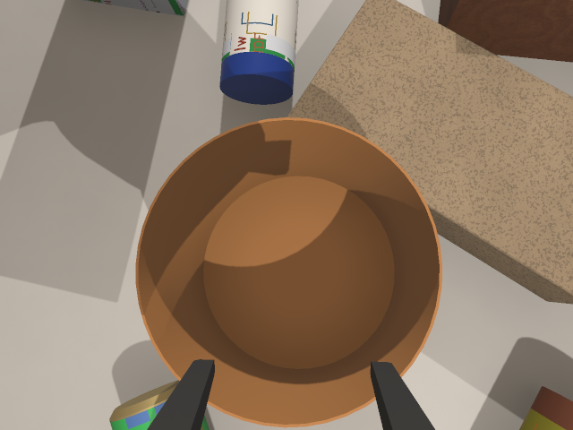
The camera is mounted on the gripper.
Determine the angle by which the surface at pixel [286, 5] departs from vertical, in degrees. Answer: 40
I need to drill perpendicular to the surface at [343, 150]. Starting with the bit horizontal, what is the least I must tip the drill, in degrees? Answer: 0
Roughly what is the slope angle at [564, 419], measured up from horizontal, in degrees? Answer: 56
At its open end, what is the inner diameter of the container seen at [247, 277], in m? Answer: 0.133
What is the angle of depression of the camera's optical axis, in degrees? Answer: 81
